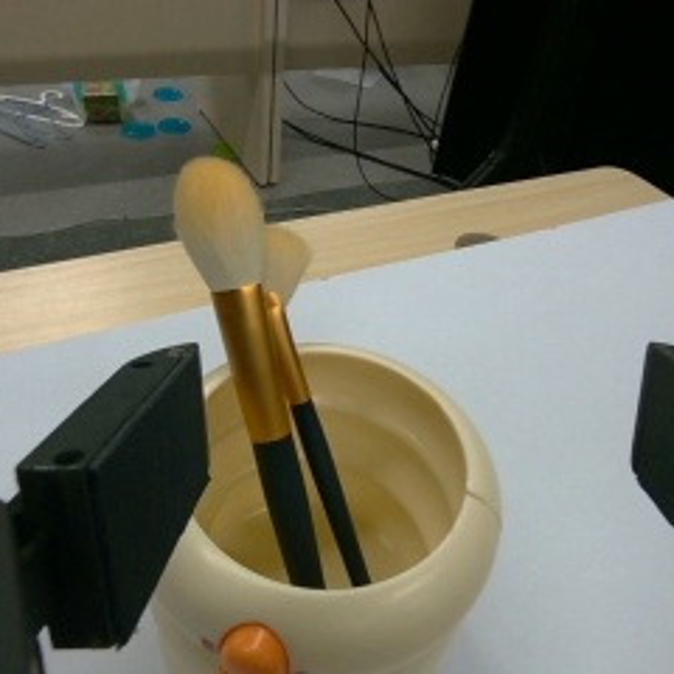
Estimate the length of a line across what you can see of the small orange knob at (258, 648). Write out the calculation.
Real size ~ 1.5 cm
Edges: (220, 648), (285, 648)
Size in the image = 285 - 220 = 65 px
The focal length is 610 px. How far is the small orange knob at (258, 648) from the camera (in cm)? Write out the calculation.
Distance = focal length * real size / size in the image = 610 * 1.5 / 65 = 14.1 cm
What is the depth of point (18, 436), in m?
0.270
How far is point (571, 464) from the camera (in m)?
0.304
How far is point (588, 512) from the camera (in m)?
0.283
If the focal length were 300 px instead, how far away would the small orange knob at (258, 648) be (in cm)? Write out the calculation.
Distance = focal length * real size / size in the image = 300 * 1.5 / 65 = 6.9 cm
